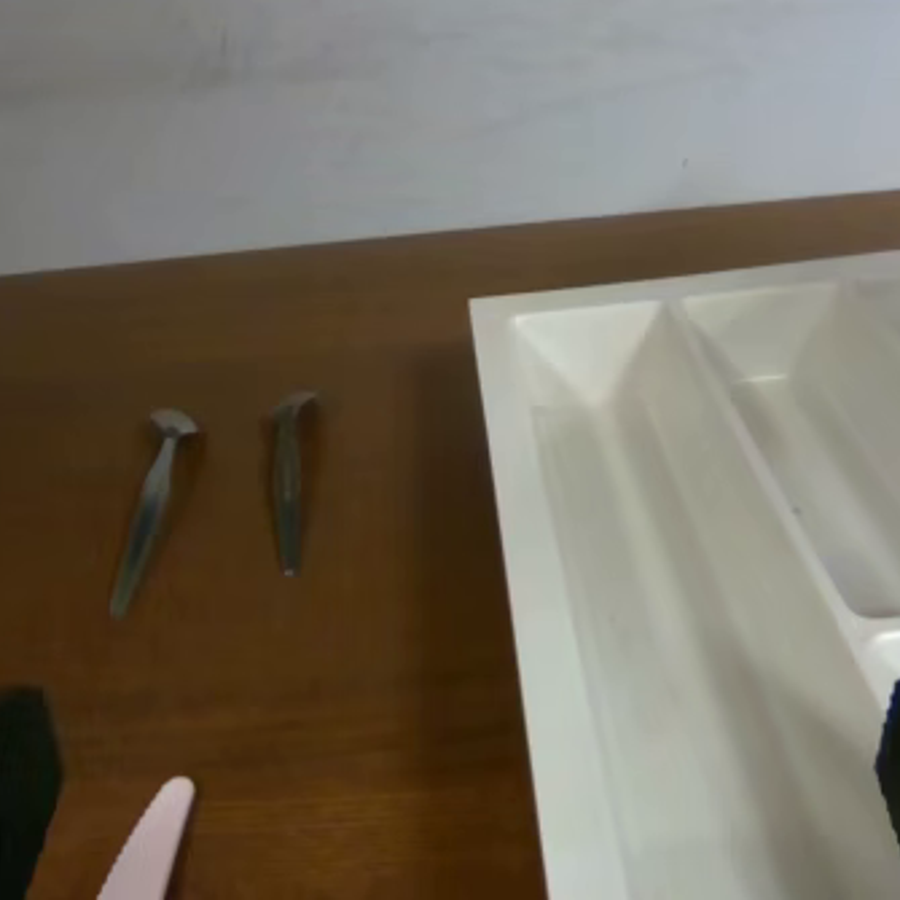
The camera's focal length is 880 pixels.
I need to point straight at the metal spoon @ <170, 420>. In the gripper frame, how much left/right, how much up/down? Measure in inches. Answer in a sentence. The sideways and vertical offset from the gripper's axis to the metal spoon @ <170, 420> is 6.0 inches left and 4.8 inches down.
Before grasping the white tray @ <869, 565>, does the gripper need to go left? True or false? false
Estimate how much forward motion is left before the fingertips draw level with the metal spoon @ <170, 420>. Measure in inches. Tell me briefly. About 12.7 inches, forward only.
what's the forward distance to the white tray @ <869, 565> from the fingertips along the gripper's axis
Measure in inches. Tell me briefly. 7.9 inches along the approach axis.
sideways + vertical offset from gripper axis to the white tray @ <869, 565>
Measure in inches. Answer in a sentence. In gripper coordinates, pointing the fingers straight at the white tray @ <869, 565> calls for a shift of 5.9 inches right and 4.8 inches down.
